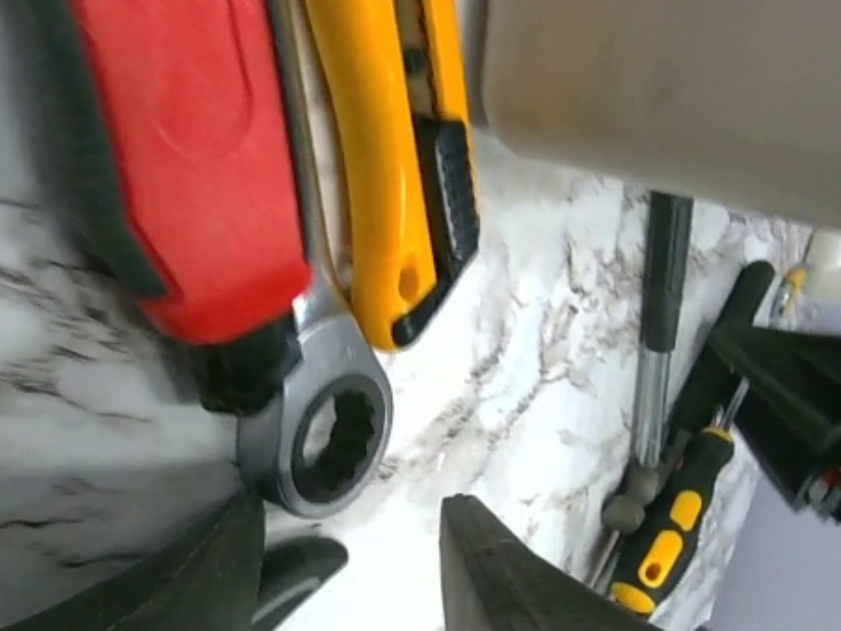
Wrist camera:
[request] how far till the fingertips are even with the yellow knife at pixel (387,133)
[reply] Looks like 0.042 meters.
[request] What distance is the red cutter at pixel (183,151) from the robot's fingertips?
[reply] 0.080 meters, roughly.
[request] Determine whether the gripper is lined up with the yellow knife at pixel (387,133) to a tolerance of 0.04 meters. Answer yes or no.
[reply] no
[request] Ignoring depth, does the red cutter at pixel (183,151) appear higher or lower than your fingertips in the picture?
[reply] In the picture, the red cutter at pixel (183,151) appears higher than the fingertips.
